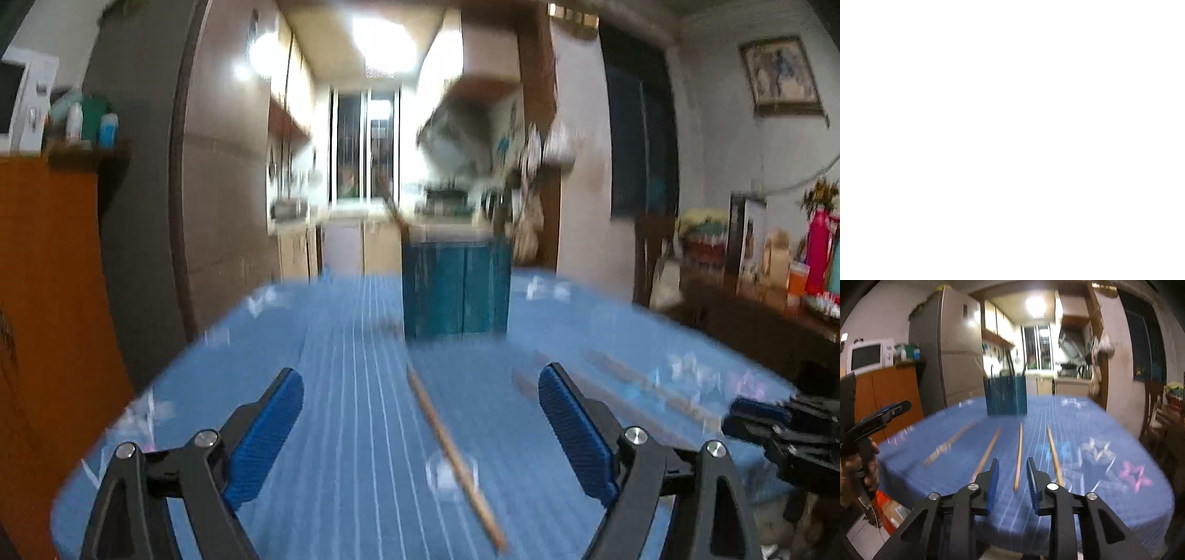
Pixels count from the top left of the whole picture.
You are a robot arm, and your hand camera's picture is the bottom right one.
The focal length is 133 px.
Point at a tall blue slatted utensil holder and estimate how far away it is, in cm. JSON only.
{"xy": [1007, 395], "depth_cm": 42.1}
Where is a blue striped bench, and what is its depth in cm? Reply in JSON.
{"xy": [1012, 517], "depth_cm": 12.1}
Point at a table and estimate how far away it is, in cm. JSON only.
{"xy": [1111, 504], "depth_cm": 10.6}
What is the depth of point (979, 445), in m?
0.28
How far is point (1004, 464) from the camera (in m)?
0.21
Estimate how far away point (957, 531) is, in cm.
4.1
